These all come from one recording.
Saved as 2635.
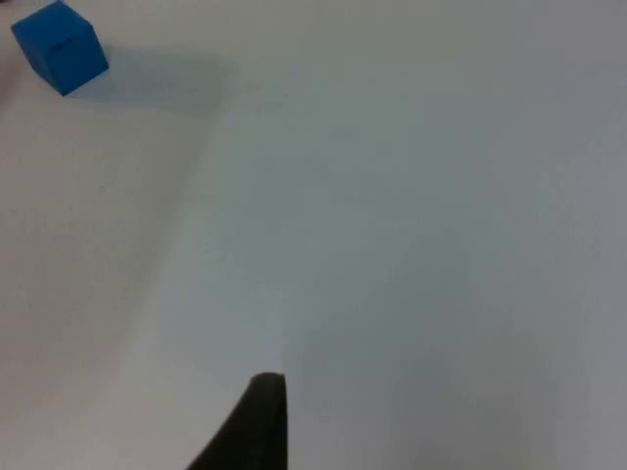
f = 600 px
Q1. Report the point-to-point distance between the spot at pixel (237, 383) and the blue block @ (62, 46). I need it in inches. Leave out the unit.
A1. 12.3

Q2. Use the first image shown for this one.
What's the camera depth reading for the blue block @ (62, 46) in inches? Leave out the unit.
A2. 19.1

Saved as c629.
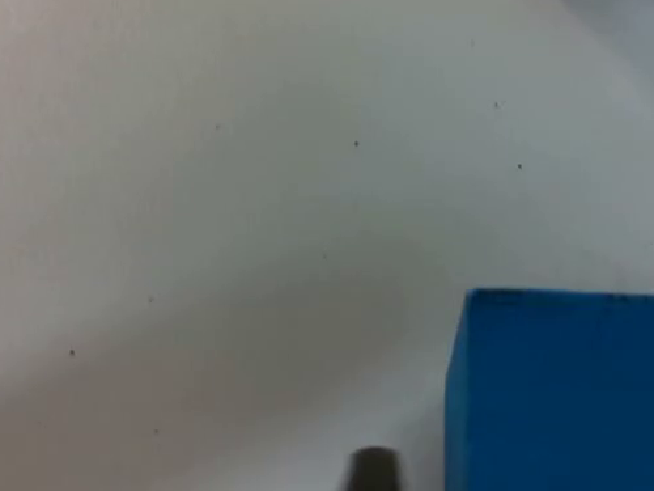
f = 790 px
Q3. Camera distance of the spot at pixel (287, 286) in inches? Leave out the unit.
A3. 6.6

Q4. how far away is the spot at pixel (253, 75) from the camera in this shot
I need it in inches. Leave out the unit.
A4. 7.5

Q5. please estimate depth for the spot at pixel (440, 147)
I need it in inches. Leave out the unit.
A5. 7.1

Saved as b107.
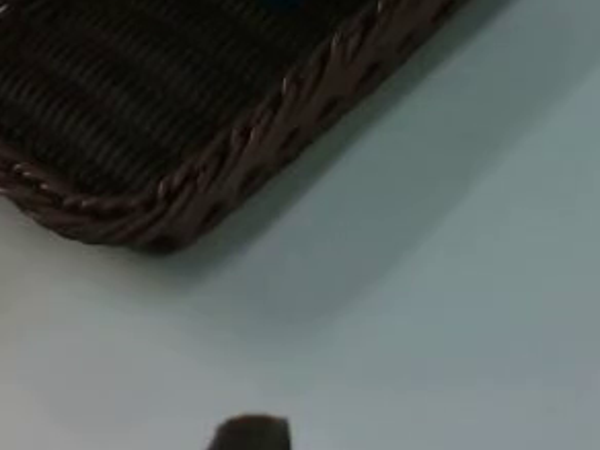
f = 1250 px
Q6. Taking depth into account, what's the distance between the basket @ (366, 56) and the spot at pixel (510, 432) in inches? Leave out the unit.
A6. 5.8

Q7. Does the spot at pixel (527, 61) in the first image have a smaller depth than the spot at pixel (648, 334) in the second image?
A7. No.

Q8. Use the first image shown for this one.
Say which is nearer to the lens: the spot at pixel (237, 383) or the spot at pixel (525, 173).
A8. spot at pixel (237, 383)

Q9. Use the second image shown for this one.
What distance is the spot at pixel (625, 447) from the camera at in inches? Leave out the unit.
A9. 3.9

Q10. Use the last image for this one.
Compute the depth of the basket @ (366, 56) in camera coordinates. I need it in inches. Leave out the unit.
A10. 18.4

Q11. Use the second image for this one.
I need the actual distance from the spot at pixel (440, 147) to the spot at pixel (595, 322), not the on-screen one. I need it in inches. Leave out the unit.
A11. 3.2

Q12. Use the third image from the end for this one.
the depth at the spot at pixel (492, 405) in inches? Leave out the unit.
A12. 14.5

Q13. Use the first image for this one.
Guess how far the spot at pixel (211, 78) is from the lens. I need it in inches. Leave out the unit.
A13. 20.6

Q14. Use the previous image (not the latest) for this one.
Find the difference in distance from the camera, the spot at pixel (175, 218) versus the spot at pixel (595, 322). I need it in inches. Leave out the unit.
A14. 2.7

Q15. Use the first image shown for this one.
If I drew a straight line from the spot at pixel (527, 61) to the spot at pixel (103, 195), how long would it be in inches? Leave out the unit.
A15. 14.8

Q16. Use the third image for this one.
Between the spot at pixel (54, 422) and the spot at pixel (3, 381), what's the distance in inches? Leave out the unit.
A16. 1.0

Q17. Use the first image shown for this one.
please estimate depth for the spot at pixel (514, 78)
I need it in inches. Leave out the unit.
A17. 20.3

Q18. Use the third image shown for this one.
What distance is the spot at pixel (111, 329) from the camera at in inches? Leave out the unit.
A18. 18.0

